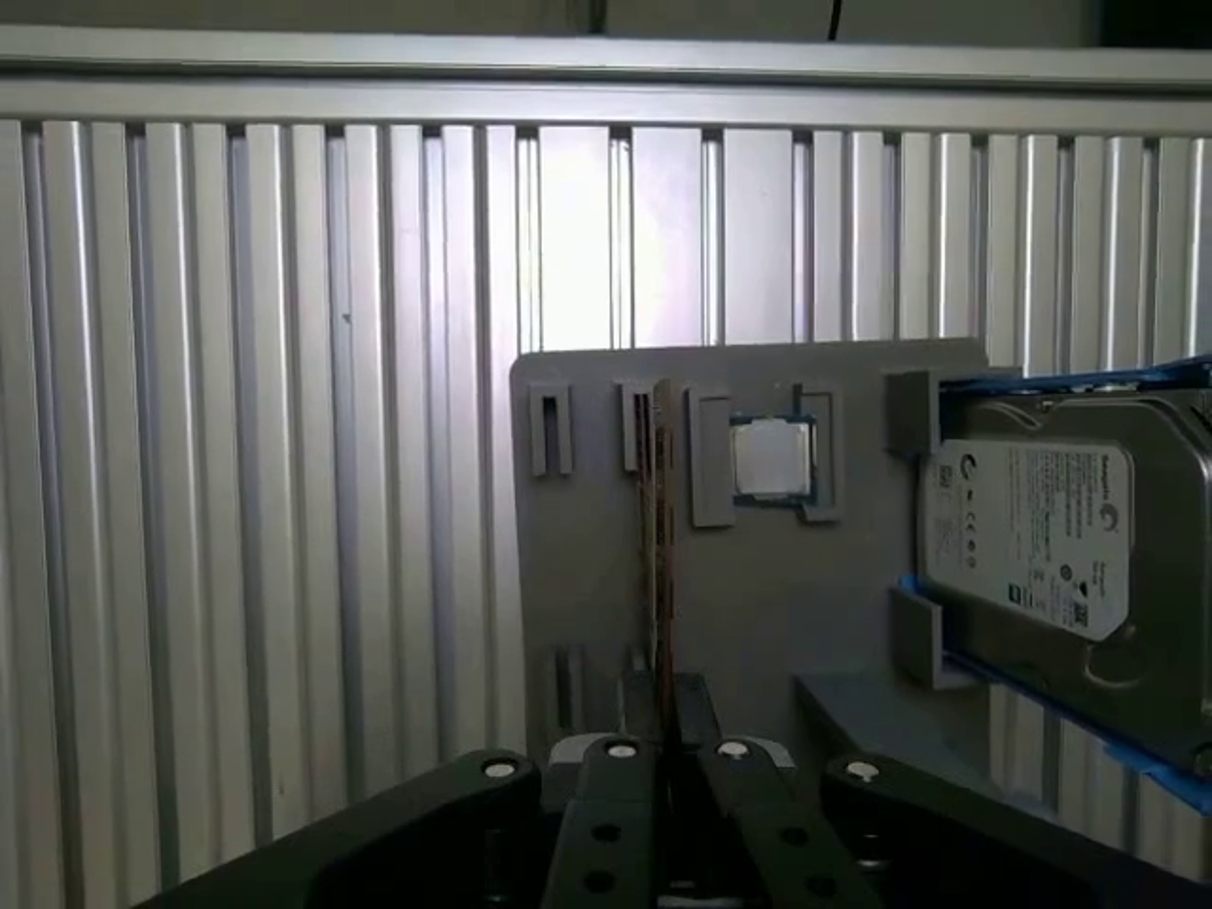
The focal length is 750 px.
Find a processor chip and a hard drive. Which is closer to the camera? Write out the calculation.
Processor chip: pixel (767, 457), depth ≈ 30.8 cm
Hard drive: pixel (1051, 550), depth ≈ 23.4 cm
Depths: 23.4 < 30.8
Answer: hard drive
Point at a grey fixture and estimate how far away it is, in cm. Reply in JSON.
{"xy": [758, 627], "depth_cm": 32.0}
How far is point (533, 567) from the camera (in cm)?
31.3
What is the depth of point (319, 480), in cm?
31.4
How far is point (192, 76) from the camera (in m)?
0.30
